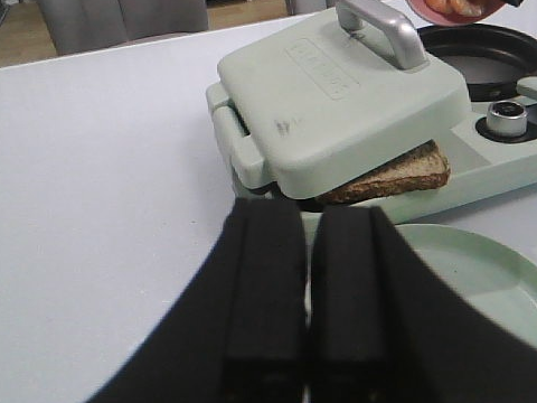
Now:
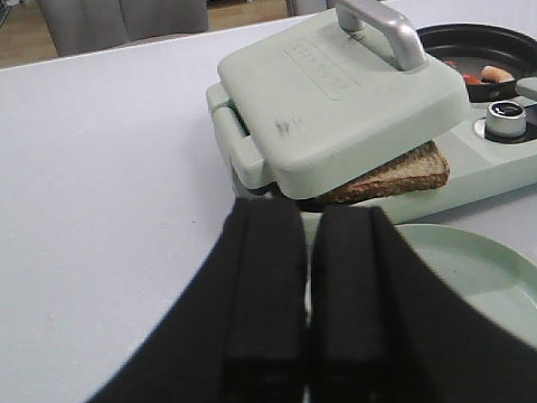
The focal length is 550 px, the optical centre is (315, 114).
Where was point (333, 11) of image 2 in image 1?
[334, 10]
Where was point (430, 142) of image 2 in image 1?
[430, 142]
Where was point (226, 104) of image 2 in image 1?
[226, 103]
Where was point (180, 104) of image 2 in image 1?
[180, 104]
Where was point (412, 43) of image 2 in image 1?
[412, 42]
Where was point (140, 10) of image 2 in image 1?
[139, 9]
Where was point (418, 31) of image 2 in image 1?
[419, 31]
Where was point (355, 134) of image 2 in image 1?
[355, 134]
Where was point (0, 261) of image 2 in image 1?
out of view
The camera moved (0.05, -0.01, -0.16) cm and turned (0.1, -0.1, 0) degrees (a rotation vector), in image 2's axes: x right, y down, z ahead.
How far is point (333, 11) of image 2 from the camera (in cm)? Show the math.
In image 1: (334, 10)
Lens distortion: small
Corrected for the turn = (334, 10) rotated by (-0.1, 0.1, 0) degrees = (335, 11)
Shift in x = 335 - 333 = 2 px, too small to triangulate
Depth by eye ≈ 60.0 cm
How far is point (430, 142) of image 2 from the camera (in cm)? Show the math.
In image 1: (430, 142)
Lens distortion: small
Corrected for the turn = (430, 142) rotated by (-0.1, 0.1, 0) degrees = (431, 143)
Shift in x = 431 - 430 = 1 px, too small to triangulate
Depth by eye ≈ 44.8 cm
